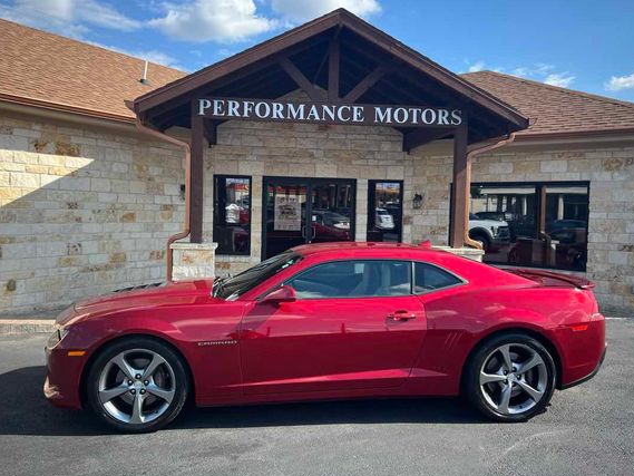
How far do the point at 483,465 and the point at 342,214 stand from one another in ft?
23.6

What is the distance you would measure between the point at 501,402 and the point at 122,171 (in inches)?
292

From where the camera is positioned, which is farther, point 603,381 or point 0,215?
point 0,215

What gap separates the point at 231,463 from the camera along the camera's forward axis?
10.8 feet

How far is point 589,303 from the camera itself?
13.9 feet

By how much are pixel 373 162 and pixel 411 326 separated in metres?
6.68

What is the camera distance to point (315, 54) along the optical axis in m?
7.77

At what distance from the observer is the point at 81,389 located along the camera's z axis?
12.0 ft

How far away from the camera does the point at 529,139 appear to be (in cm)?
880

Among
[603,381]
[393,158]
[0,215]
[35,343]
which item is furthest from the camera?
[393,158]

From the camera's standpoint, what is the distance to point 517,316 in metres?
4.00

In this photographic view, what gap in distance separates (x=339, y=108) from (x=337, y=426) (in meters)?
4.41

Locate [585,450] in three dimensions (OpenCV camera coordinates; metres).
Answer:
(1.89, 1.50, 3.57)

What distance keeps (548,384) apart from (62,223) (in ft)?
24.2

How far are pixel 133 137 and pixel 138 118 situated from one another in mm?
2263

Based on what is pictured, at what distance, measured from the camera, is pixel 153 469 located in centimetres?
317

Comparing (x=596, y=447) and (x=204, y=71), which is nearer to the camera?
(x=596, y=447)

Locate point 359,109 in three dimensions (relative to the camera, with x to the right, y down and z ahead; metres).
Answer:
(0.59, -1.79, 6.90)

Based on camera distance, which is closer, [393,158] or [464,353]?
[464,353]

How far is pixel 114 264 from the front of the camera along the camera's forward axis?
8.86 m

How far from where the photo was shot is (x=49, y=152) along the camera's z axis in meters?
7.78

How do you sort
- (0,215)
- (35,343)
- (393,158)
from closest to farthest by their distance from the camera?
(35,343)
(0,215)
(393,158)

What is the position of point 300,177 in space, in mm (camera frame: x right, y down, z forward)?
(-343, -1223, 10042)
